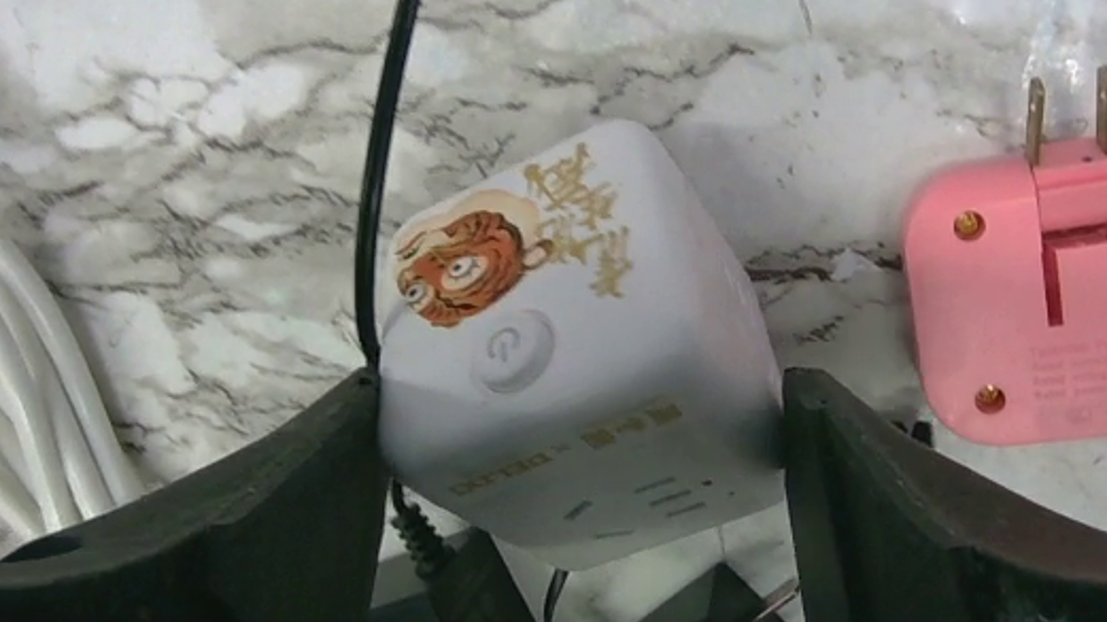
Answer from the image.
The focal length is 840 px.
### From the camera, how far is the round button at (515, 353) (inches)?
4.7 in.

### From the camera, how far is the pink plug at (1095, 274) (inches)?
6.2 in.

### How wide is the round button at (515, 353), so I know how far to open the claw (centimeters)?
1.3 cm.

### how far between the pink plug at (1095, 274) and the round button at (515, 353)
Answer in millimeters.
112 mm.

